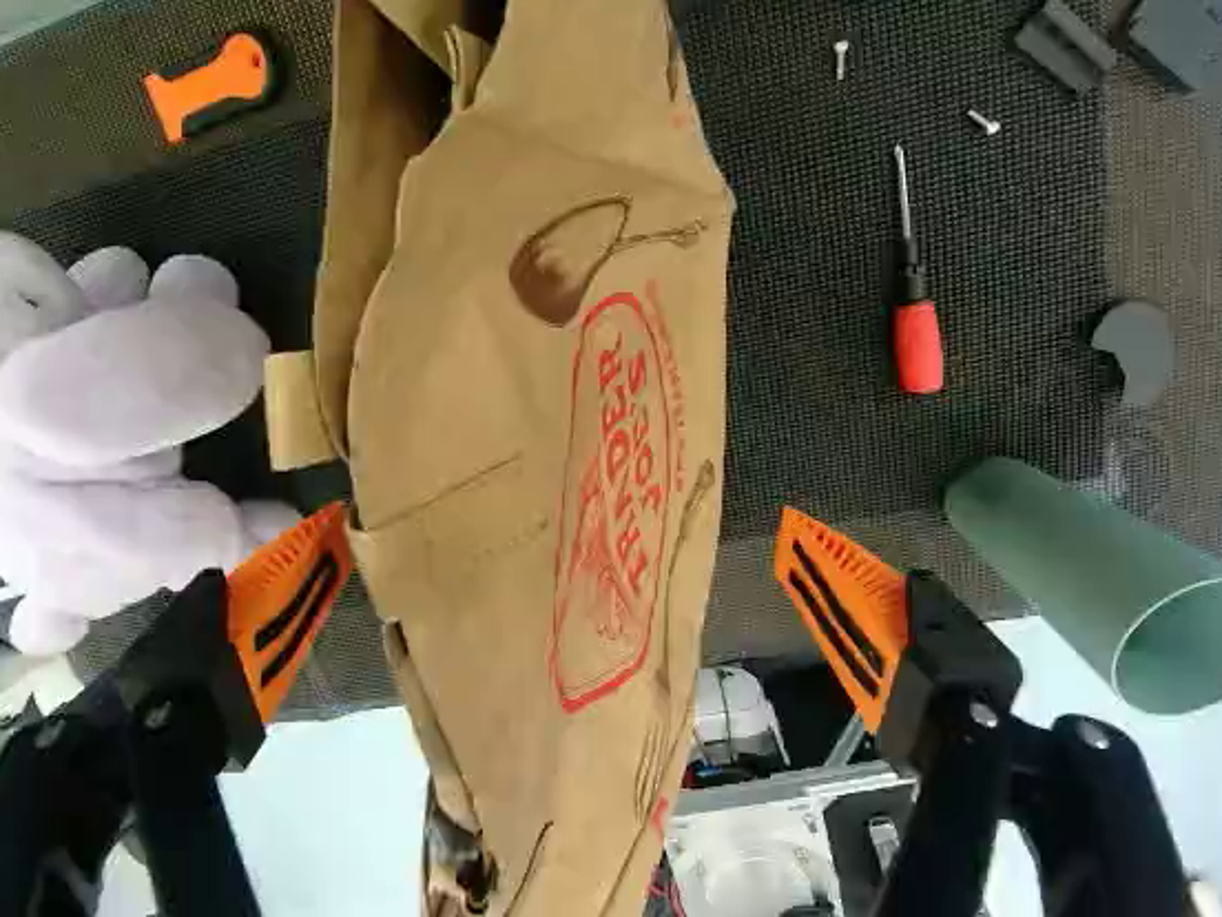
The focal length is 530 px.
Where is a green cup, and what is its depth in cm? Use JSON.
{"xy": [1147, 605], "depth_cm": 25.2}
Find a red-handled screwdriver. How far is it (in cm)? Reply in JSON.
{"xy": [915, 317], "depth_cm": 36.3}
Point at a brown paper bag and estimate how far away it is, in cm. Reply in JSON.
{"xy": [536, 373], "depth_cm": 14.3}
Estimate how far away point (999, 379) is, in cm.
38.9
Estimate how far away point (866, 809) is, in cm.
63.5
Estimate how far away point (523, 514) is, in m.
0.134
